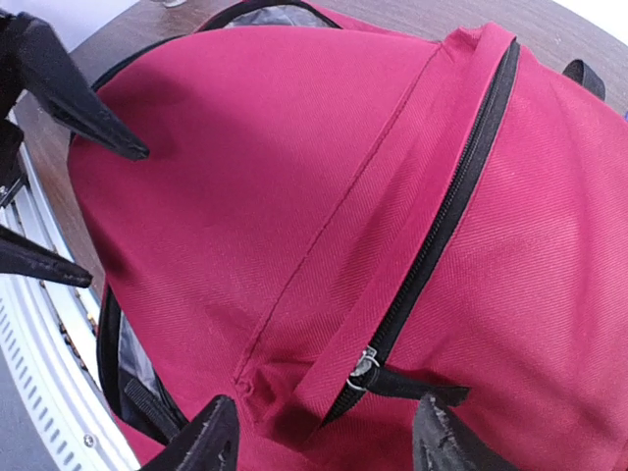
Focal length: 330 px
1. What forward distance along the approach axis separates the fingertips from the black zipper at (x=369, y=377) in centimetres?
1.9 centimeters.
2. depth of the black strap at (x=576, y=71)
In centimetres, please.
20.2 centimeters.
3. Give me the in-plane correction for aiming the gripper at the black strap at (x=576, y=71). In centimetres, please.
21.9 centimeters right and 13.4 centimeters up.
4. Lateral offset, tool tip to the black zipper at (x=369, y=377) in centimetres?
1.6 centimeters right.
